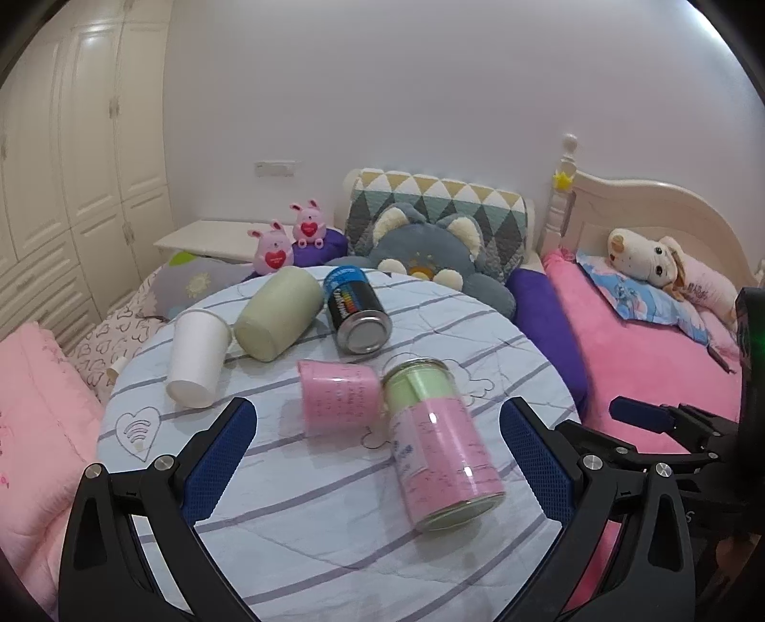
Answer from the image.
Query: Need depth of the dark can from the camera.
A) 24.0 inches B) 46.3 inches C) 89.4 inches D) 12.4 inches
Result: D
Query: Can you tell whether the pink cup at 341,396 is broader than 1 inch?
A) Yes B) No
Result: A
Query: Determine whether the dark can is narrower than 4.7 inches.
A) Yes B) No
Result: A
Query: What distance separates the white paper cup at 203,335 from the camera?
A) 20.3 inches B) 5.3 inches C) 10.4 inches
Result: C
